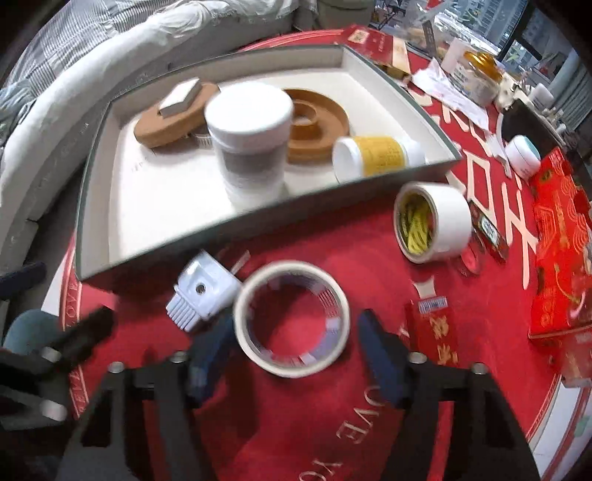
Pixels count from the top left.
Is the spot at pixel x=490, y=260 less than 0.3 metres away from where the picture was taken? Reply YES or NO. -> YES
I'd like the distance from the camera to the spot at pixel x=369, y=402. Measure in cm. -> Approximately 11 centimetres
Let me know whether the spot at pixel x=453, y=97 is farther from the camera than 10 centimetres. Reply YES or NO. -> YES
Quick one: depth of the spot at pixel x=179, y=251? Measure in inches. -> Approximately 4 inches
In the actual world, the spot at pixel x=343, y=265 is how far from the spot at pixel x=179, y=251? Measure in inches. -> Approximately 4 inches
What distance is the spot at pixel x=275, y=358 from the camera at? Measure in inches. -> Approximately 5 inches
